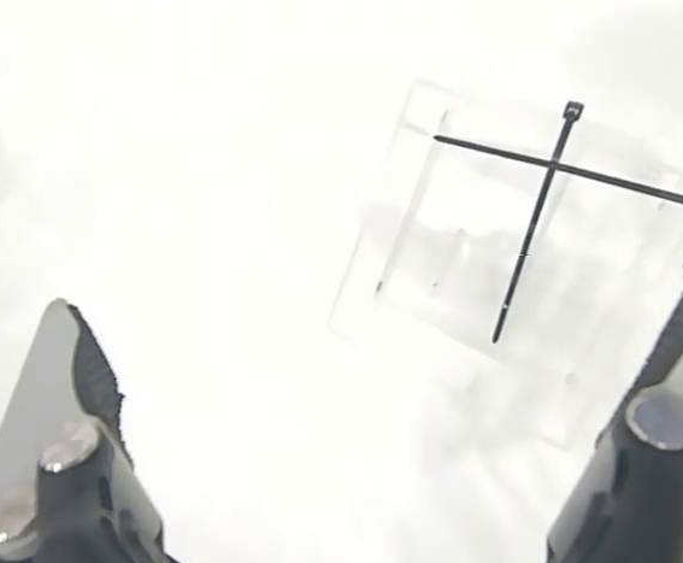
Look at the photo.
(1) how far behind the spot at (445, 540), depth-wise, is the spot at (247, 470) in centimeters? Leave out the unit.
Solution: 3.7
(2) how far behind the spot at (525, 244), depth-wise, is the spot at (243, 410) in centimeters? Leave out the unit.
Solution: 7.3
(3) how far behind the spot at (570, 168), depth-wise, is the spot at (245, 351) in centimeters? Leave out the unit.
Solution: 7.7
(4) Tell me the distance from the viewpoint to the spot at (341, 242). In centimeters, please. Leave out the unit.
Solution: 23.3
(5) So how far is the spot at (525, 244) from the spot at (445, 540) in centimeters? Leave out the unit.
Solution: 13.8
